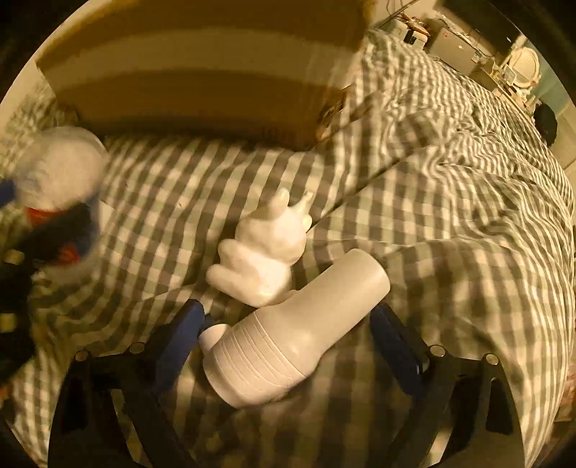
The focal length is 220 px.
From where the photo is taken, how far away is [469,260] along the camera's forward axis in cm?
9.2

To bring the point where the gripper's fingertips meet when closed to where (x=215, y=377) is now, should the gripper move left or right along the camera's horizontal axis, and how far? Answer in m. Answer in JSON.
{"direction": "left", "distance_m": 0.032}

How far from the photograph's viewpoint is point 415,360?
0.06 m

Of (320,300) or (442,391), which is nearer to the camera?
(442,391)

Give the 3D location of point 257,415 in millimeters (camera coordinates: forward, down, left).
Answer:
(75, 77, 13)

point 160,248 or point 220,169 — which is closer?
point 160,248

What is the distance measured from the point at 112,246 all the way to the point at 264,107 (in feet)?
0.51

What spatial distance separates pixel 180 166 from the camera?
16.2 centimetres

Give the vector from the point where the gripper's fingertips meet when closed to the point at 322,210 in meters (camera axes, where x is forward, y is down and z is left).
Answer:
(0.028, -0.059, -0.024)

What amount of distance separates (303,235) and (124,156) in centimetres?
18.3

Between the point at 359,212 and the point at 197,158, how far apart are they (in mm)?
137

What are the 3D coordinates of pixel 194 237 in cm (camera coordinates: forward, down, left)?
(14.8, -0.3, 6.6)

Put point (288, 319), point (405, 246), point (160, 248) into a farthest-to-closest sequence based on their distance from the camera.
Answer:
point (160, 248) → point (405, 246) → point (288, 319)

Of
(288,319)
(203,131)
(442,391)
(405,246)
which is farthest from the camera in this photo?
(203,131)

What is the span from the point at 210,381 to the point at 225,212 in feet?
0.36

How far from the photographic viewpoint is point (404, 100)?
23.6 cm

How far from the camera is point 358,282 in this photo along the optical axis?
99mm

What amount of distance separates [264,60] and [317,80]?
0.03m

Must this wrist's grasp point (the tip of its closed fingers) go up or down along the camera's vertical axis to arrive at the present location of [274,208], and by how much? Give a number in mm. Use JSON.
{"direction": "up", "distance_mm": 54}

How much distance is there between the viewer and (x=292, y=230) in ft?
0.40

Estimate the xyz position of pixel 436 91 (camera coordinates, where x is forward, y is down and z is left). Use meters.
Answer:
(0.237, -0.243, -0.241)

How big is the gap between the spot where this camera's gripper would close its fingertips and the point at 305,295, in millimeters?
28

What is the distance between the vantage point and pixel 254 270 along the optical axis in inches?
4.54

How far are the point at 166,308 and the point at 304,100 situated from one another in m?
0.16

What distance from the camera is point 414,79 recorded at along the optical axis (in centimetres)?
23.3

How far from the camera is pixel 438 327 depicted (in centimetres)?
8.0

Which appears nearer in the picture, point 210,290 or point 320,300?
point 320,300
